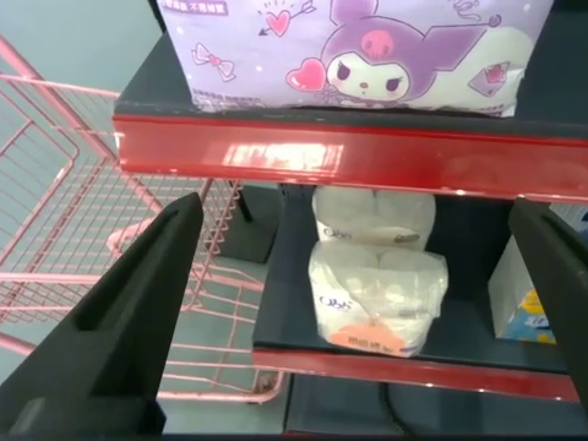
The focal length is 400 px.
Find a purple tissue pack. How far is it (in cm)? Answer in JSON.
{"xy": [354, 49], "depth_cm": 19.7}
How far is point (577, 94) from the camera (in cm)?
25.1
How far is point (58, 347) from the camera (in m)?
0.07
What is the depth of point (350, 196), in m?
0.54
